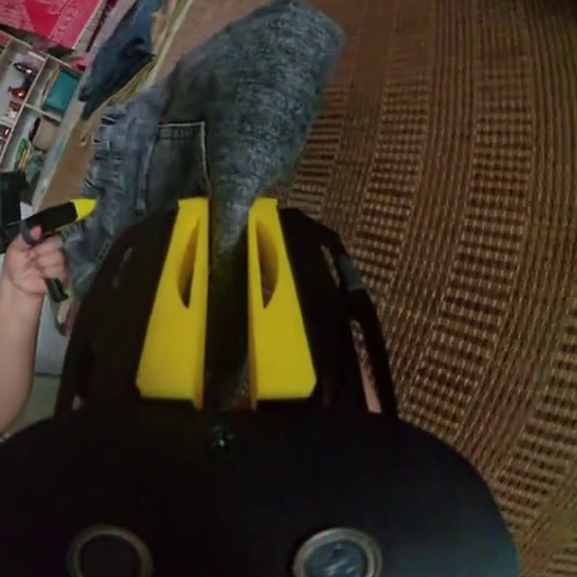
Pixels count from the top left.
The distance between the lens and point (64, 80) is 1.8 m.
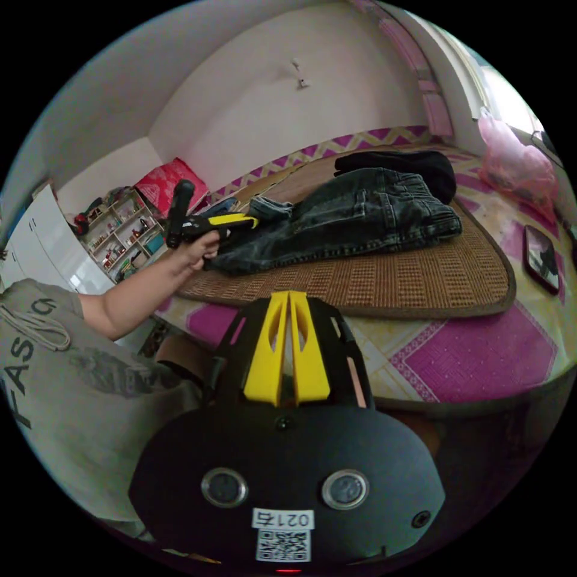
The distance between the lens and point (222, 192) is 2.4 m.
